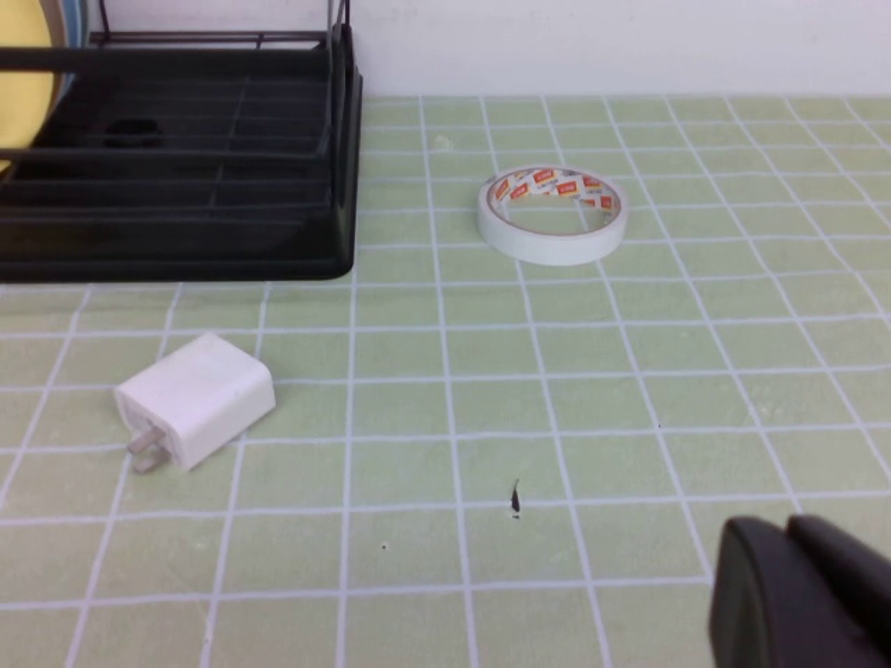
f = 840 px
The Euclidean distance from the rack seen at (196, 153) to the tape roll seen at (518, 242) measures 7.4 inches.
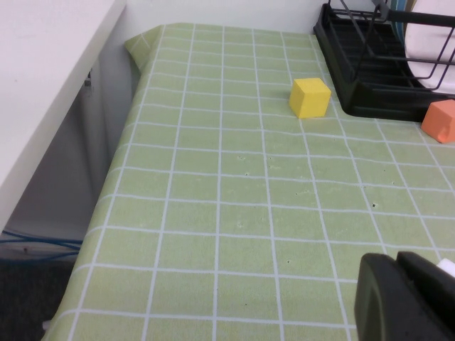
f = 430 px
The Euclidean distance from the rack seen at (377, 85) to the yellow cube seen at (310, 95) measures 3.5 inches.
